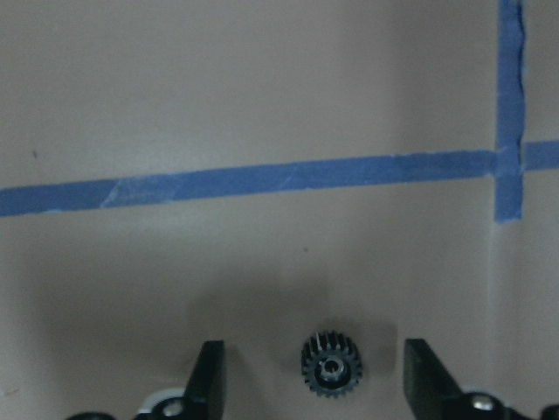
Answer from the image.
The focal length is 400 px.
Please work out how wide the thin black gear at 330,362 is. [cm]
2.2 centimeters
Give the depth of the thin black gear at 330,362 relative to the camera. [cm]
15.0 centimeters
